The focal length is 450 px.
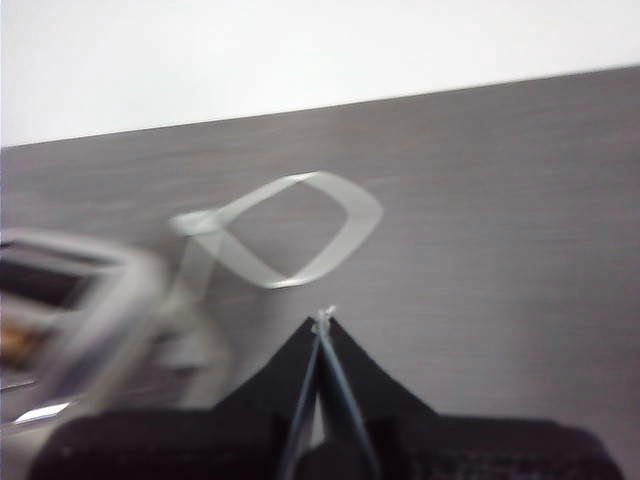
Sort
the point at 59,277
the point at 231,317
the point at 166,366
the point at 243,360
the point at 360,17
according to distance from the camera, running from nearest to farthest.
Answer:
the point at 59,277, the point at 166,366, the point at 243,360, the point at 231,317, the point at 360,17

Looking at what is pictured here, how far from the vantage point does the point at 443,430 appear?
0.187 feet

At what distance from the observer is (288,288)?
0.550 m

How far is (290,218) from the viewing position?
0.623 meters

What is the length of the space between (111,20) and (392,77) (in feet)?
1.441

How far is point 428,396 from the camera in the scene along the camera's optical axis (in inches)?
17.20

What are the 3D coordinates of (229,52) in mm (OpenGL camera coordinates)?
(-154, 292, -708)

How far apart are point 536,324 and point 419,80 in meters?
0.430

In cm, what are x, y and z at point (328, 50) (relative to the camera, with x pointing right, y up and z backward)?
(0.1, 28.7, -68.9)

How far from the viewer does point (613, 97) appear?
638 millimetres

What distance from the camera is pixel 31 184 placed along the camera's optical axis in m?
0.803

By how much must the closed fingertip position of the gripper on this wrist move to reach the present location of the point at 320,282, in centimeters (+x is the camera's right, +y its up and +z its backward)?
(-0.9, -2.7, -41.2)

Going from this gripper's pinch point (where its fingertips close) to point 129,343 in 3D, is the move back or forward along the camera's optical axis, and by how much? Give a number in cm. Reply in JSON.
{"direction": "forward", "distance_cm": 21.0}

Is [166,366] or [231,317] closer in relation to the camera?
[166,366]

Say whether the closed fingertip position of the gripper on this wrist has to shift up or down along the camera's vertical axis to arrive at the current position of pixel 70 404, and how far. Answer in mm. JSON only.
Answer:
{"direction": "down", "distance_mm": 88}

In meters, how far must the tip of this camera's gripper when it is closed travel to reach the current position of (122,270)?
0.292

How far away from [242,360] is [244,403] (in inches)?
17.21

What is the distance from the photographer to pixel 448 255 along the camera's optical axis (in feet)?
1.745

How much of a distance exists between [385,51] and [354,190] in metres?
0.226

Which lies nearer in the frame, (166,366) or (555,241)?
(166,366)

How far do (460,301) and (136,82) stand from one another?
0.641 meters

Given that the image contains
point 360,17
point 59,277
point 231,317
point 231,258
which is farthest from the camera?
point 360,17

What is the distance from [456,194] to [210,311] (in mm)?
345

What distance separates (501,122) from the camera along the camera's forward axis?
0.656 m

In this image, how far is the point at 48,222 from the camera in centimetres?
72.2

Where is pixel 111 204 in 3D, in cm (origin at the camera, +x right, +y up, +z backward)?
(-34.4, 5.5, -72.0)

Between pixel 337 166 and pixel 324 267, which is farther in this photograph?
pixel 337 166
